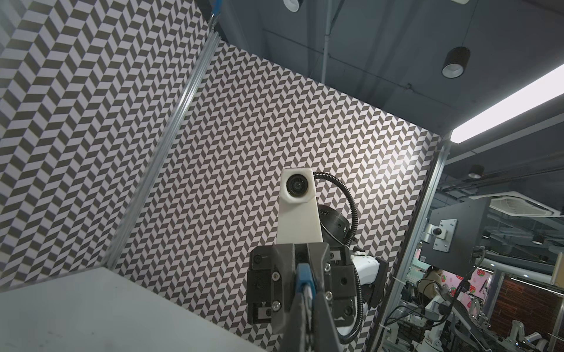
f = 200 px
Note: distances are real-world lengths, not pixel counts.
d(point (207, 44), point (402, 172)) - 36 inches
sensor-to-point (207, 44) distance - 31 inches
camera-to-point (172, 199) distance - 31 inches
